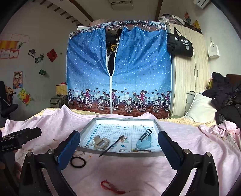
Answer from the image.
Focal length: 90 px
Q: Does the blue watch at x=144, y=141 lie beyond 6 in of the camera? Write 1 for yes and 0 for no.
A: 1
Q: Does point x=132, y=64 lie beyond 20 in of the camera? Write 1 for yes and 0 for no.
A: 1
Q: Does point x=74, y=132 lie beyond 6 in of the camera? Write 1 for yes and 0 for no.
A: 0
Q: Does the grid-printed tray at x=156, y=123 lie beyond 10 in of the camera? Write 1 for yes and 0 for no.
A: 1
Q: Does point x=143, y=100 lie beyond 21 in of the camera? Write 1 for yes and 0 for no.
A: 1
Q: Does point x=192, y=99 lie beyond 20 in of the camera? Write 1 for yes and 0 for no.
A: 1
